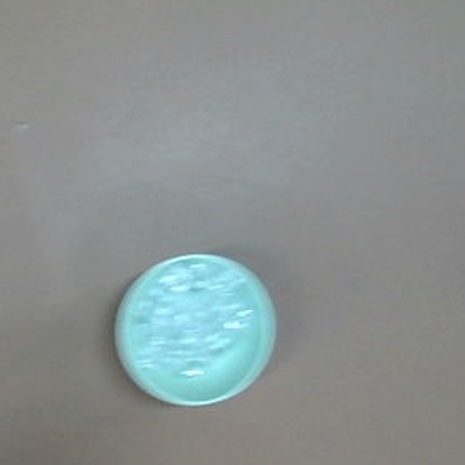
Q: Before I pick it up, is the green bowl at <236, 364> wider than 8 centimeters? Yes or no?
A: Yes
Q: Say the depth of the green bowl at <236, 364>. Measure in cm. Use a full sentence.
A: The depth of the green bowl at <236, 364> is 59.9 centimeters.
